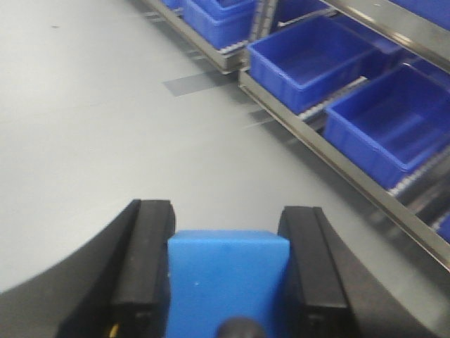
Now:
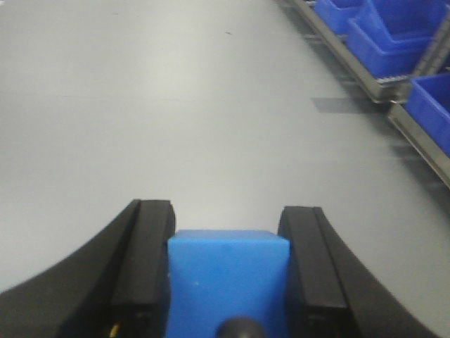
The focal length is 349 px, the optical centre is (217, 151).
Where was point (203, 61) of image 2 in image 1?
[54, 68]
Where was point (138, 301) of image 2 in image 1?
on the gripper
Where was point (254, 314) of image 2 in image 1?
moved
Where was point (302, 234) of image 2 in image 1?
on the gripper
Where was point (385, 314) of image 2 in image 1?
on the gripper
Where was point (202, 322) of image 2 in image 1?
moved
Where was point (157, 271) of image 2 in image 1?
on the gripper
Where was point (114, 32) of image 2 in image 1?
out of view
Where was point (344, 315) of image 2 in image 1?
on the gripper
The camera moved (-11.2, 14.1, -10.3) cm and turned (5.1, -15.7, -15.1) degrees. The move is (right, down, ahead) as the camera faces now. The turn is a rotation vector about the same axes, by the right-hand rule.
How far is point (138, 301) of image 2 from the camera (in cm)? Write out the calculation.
Same point in image 1: it moves with the camera, so can't triangulate
Depth ≈ 7.9 cm
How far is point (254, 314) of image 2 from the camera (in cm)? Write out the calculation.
Same point in image 1: it moved, so can't triangulate
Depth ≈ 10.6 cm
